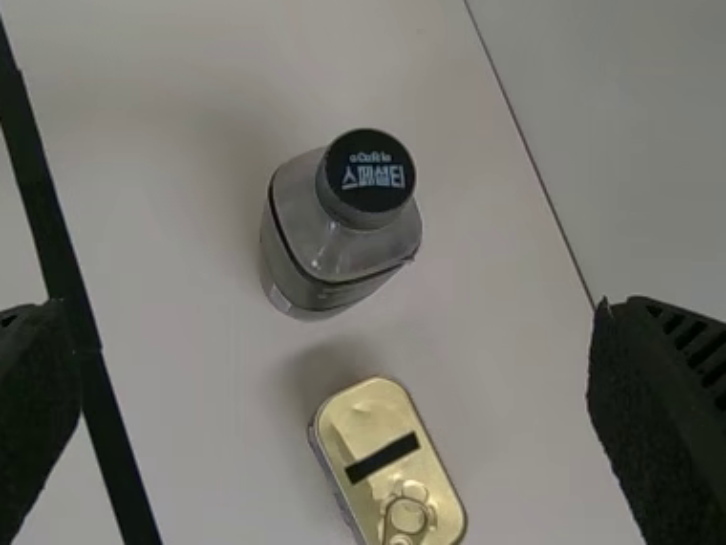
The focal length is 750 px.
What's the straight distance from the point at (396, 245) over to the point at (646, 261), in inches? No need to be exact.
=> 7 inches
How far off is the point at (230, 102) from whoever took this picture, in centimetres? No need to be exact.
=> 48 centimetres
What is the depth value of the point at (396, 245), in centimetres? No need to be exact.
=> 34 centimetres
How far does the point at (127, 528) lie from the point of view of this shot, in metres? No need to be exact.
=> 0.40 metres
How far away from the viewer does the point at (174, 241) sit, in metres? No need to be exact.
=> 0.45 metres
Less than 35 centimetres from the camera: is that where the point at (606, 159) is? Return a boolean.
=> false
